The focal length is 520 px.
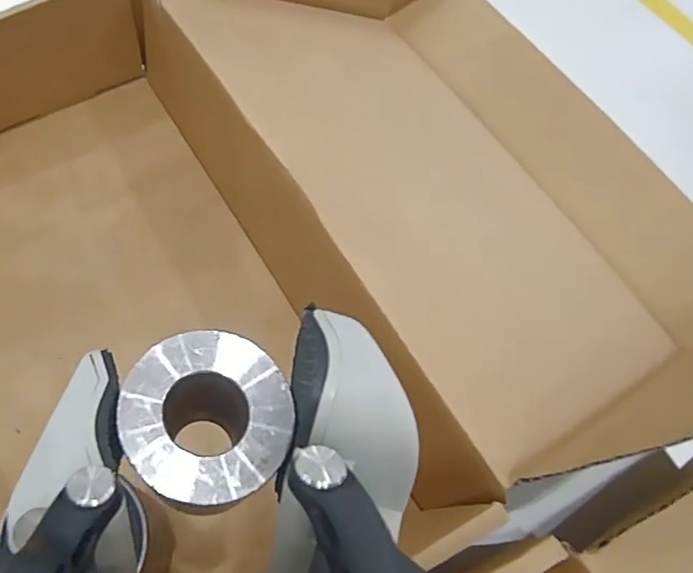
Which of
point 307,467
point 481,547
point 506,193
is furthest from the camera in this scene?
point 506,193

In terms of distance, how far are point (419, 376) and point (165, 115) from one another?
228 millimetres

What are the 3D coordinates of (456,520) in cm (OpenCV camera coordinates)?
(3.8, 8.1, 18.0)

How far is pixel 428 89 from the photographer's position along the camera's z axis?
374mm

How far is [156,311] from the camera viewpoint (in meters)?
0.254

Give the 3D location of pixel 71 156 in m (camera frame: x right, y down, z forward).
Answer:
(-0.163, -0.079, 0.288)

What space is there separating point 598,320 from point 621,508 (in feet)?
0.462

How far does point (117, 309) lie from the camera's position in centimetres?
25.0

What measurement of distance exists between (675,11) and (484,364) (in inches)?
73.81

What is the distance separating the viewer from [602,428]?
0.695ft

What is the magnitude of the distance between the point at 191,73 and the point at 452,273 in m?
0.166

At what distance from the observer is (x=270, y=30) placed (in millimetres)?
307

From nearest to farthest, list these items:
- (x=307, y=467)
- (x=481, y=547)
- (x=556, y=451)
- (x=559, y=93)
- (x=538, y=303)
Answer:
1. (x=307, y=467)
2. (x=481, y=547)
3. (x=556, y=451)
4. (x=538, y=303)
5. (x=559, y=93)

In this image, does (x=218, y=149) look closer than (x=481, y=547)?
No

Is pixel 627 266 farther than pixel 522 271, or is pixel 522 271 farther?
pixel 627 266

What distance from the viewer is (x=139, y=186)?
0.287 m

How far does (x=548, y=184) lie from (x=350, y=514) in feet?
1.070

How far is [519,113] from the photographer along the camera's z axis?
1.263ft

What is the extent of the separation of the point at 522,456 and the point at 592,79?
1.487 meters

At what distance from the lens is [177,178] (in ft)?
0.965

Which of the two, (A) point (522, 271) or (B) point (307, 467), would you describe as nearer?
(B) point (307, 467)

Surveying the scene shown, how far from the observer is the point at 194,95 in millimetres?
276

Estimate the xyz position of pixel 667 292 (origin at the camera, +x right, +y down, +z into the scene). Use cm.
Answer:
(18.5, 0.5, 34.1)
